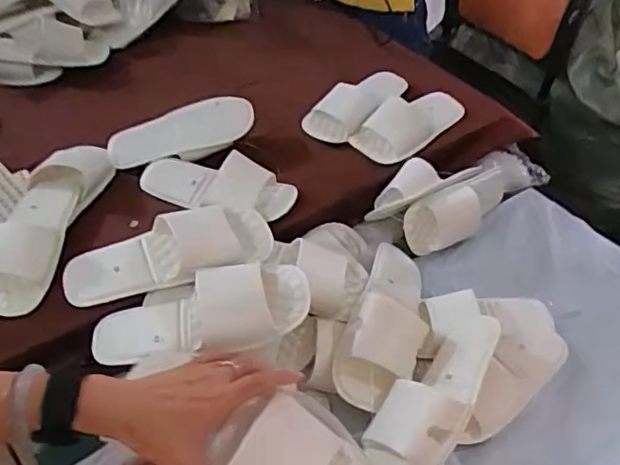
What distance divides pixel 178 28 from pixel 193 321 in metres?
0.773

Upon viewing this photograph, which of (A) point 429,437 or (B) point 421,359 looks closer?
(A) point 429,437

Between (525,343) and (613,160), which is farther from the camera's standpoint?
(613,160)

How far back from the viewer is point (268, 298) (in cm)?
75.9

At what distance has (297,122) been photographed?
106.4 cm

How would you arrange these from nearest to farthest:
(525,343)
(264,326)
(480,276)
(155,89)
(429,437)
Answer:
(429,437), (264,326), (525,343), (480,276), (155,89)

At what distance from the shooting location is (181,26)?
51.04 inches

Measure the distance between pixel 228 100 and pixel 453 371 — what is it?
0.548m

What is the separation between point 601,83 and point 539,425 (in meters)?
1.162

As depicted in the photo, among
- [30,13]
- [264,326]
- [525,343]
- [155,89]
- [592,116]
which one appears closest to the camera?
[264,326]

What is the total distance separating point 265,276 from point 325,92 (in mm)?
446

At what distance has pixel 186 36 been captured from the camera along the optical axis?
4.149ft

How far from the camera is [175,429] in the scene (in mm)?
461

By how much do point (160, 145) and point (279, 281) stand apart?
1.136 ft

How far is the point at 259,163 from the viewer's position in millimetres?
919

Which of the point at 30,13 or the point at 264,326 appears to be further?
the point at 30,13

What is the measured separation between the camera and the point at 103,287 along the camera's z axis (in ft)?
2.598

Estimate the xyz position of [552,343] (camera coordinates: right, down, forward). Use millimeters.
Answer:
(342, 157, 820)

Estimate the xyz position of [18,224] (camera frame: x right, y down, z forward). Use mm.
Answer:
(-403, -10, 844)

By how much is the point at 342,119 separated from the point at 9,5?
2.485 feet

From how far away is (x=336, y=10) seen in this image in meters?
1.376

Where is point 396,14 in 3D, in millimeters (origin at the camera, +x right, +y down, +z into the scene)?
(186, -467, 1285)

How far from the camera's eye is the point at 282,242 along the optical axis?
86.5 cm
